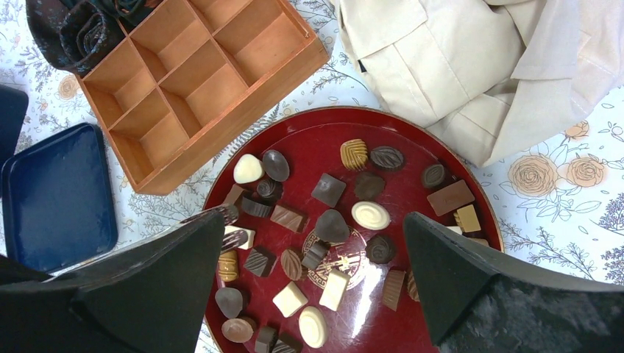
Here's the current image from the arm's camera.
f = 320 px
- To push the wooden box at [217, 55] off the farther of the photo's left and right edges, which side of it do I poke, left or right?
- Left
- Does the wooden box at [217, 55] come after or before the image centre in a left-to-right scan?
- Before
